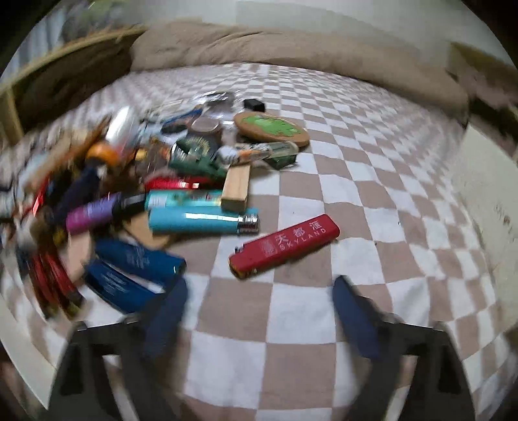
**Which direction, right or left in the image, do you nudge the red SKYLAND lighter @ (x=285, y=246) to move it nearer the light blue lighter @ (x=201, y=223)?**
left

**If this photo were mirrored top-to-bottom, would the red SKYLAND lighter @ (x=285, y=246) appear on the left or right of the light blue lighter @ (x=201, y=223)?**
right

